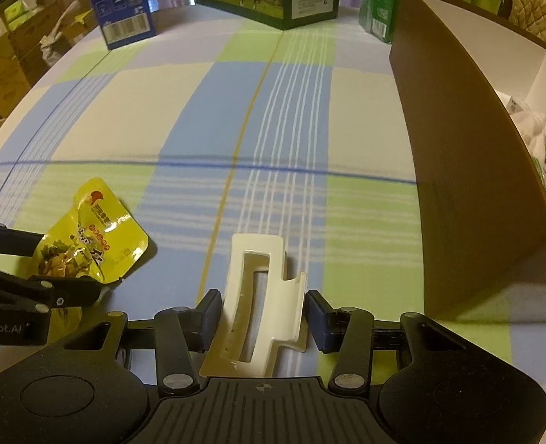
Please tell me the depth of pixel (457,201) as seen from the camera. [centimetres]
Estimated at 13.8 centimetres.

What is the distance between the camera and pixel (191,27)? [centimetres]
It's about 39.5 centimetres away.

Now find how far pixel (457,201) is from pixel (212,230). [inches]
Just about 6.3 inches.

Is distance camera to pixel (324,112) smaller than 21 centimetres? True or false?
False

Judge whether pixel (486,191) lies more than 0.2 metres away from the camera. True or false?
False

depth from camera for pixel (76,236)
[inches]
7.1 inches, roughly.

